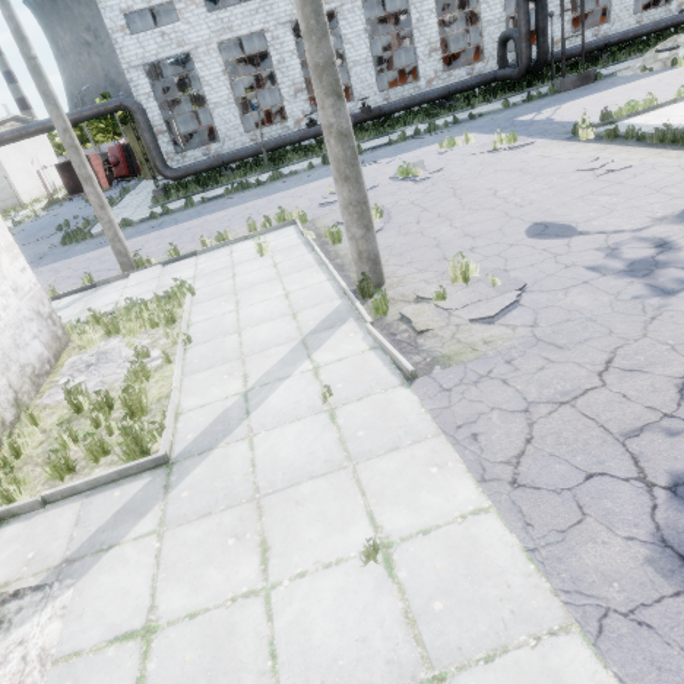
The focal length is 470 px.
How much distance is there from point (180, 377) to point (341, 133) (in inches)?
178

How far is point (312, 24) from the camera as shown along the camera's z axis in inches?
250

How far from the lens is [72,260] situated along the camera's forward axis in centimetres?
1700

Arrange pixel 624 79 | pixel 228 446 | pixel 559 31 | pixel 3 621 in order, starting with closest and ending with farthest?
pixel 3 621, pixel 228 446, pixel 624 79, pixel 559 31

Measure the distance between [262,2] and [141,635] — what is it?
3140 cm

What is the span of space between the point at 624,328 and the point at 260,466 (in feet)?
14.9

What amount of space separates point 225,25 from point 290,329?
26405 mm

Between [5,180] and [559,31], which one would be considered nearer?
[559,31]

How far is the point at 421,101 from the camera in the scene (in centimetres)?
2639

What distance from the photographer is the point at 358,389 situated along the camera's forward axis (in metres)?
5.90

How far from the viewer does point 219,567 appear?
162 inches

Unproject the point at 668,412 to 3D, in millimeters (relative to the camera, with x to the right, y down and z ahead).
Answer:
(2971, 638, 4521)

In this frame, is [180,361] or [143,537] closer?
[143,537]

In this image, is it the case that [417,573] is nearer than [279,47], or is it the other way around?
[417,573]

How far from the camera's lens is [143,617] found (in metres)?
3.87

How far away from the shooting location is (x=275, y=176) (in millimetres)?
21098

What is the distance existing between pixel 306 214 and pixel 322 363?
310 inches

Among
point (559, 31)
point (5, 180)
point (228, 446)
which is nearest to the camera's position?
point (228, 446)

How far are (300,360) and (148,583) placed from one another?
11.4 feet

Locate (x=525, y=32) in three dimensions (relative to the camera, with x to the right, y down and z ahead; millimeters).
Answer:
(9150, -15590, 23547)

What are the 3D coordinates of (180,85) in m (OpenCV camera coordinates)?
(-23.61, -37.34, 65.07)

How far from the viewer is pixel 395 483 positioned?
4507mm

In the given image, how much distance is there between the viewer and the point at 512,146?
1523 cm
